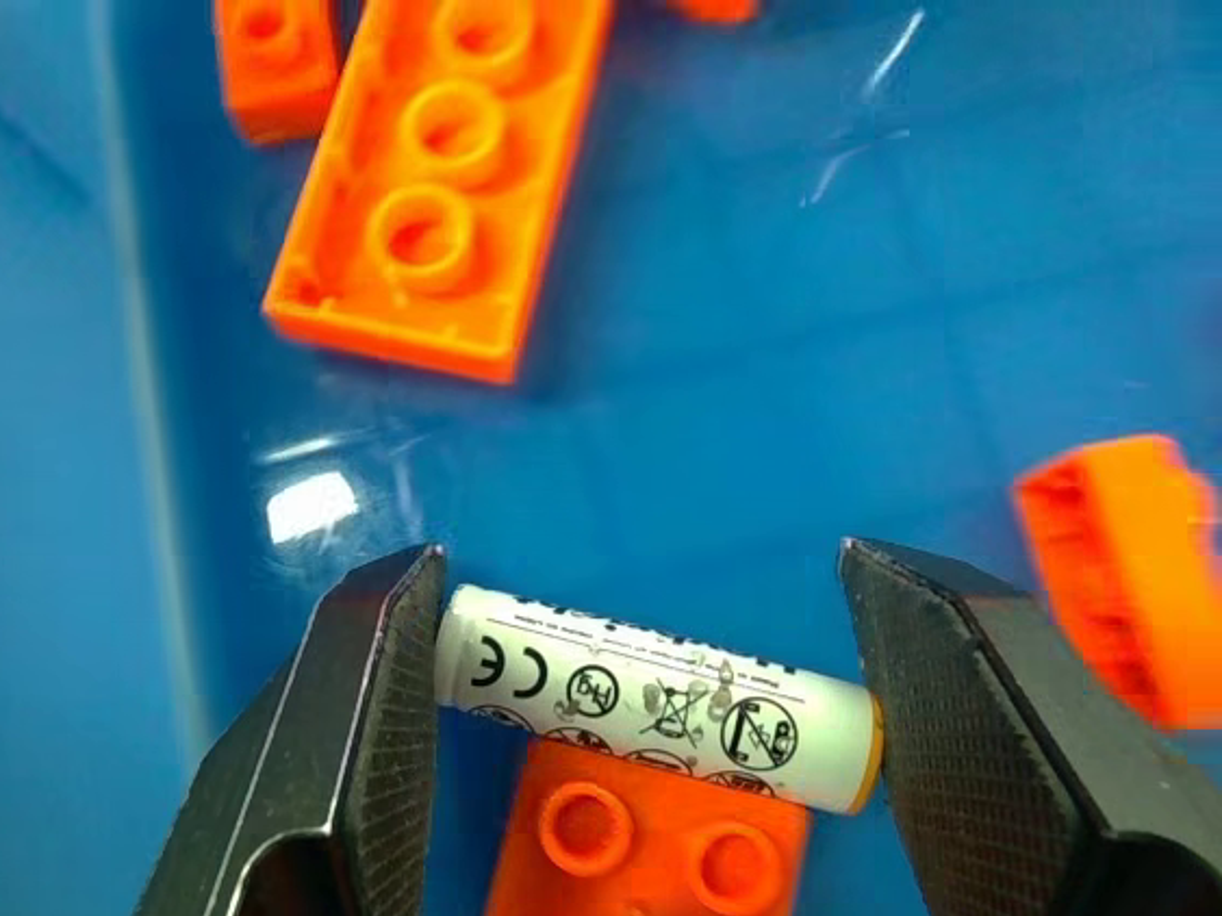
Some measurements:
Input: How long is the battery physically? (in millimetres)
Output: about 51 millimetres
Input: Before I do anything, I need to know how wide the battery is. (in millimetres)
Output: about 15 millimetres
